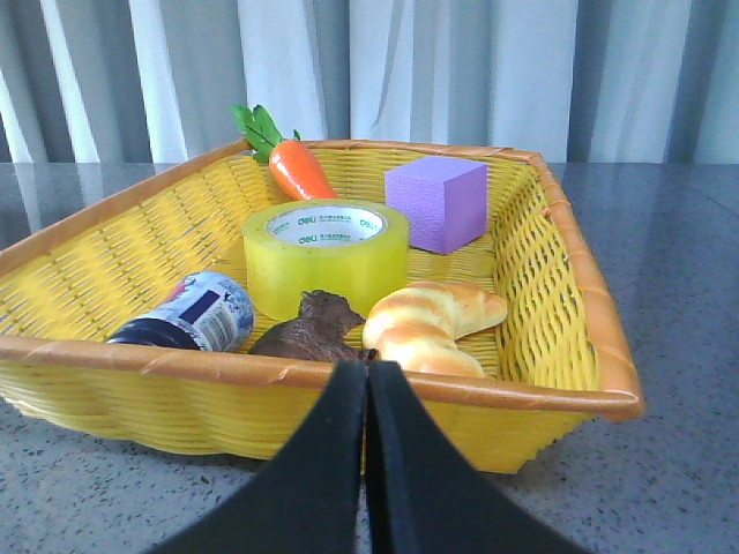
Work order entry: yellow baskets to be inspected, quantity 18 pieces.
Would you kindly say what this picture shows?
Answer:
It shows a yellow basket holding several small, colourful objects on a speckled surface, with a dark gripper in the foreground.
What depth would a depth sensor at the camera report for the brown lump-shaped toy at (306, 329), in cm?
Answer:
28.9cm.
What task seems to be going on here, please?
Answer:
Probably picking or placing objects in a basket.
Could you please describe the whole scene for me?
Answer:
A yellow basket with a brown rim sits on a speckled dark surface, with pale curtains behind it. Inside are a toy carrot, a purple block, a roll of yellow-green tape, a croissant-like item, a dark brown lumpy object and a small blue and white cylindrical item. A dark gripper reaches in from the bottom of the view.
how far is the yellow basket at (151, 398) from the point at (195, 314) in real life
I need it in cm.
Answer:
6.3cm.
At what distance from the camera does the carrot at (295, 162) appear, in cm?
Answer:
50.4cm.
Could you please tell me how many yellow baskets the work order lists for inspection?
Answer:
The work order lists 18 pieces.
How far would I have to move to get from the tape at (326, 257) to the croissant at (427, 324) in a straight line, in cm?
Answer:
7.3cm.
